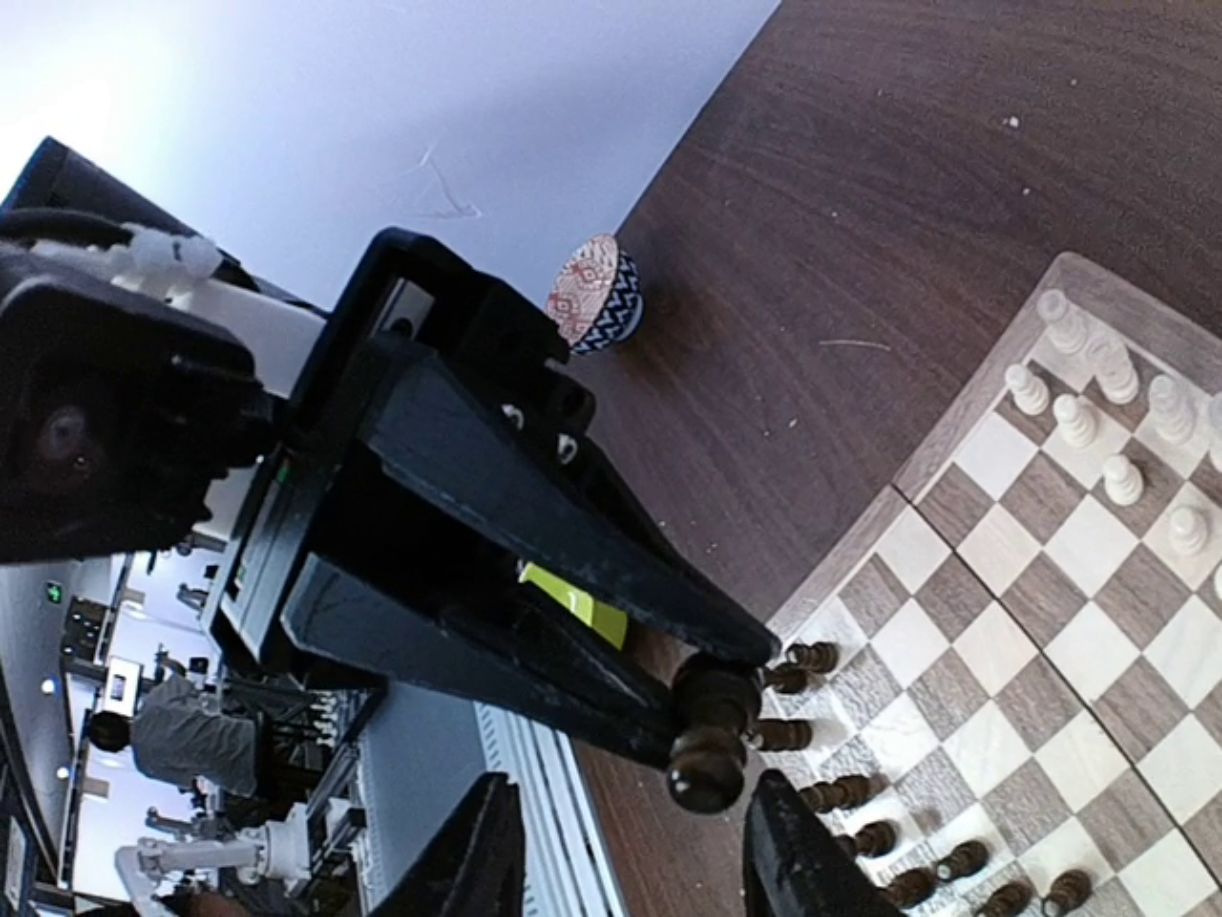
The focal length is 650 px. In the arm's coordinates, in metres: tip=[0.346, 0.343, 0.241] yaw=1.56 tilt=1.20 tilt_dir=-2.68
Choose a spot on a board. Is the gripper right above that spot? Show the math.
Board: pixel (1024, 688)
Spot straight below the gripper: (1020, 766)
Offset right in the image ≈ 0.008 m
Offset up in the image ≈ 0.030 m
Image right, in the arm's axes = (cos(yaw), sin(yaw)) = (cos(1.56), sin(1.56)) = (0.011, 1.000)
Image up, in the arm's axes = (-sin(yaw), cos(yaw)) = (-1.000, 0.011)
Move = offset right * image right + offset up * image up = 0.008 * (0.011, 1.000) + 0.030 * (-1.000, 0.011) = (-0.030, 0.008) m
New position = tip + move = (0.346, 0.343) + (-0.030, 0.008) = (0.316, 0.351) m
Length of the move = sqrt((-0.030)^2 + 0.008^2) = 0.031 m
Lined up (within 0.02 m)? 0.031 >= 0.02, so no
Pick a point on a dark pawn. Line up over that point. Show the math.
Dark pawn: pixel (965, 860)
Spot straight below the gripper: (1020, 766)
Offset right in the image ≈ -0.027 m
Offset up in the image ≈ -0.034 m
Image right, in the arm's axes = (cos(yaw), sin(yaw)) = (cos(1.56), sin(1.56)) = (0.011, 1.000)
Image up, in the arm's axes = (-sin(yaw), cos(yaw)) = (-1.000, 0.011)
Move = offset right * image right + offset up * image up = -0.027 * (0.011, 1.000) + (-0.034) * (-1.000, 0.011) = (0.034, -0.027) m
New position = tip + move = (0.346, 0.343) + (0.034, -0.027) = (0.380, 0.316) m
Length of the move = sqrt(0.034^2 + (-0.027)^2) = 0.043 m
Lined up to begin with (within 0.02 m)? 0.043 >= 0.02, so no
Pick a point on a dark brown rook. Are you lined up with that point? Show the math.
Dark brown rook: pixel (816, 658)
Spot straight below the gripper: (1020, 766)
Offset right in the image ≈ -0.085 m
Offset up in the image ≈ 0.069 m
Image right, in the arm's axes = (cos(yaw), sin(yaw)) = (cos(1.56), sin(1.56)) = (0.011, 1.000)
Image up, in the arm's axes = (-sin(yaw), cos(yaw)) = (-1.000, 0.011)
Move = offset right * image right + offset up * image up = -0.085 * (0.011, 1.000) + 0.069 * (-1.000, 0.011) = (-0.070, -0.084) m
New position = tip + move = (0.346, 0.343) + (-0.070, -0.084) = (0.276, 0.259) m
Length of the move = sqrt((-0.070)^2 + (-0.084)^2) = 0.109 m
Lined up (within 0.02 m)? 0.109 >= 0.02, so no
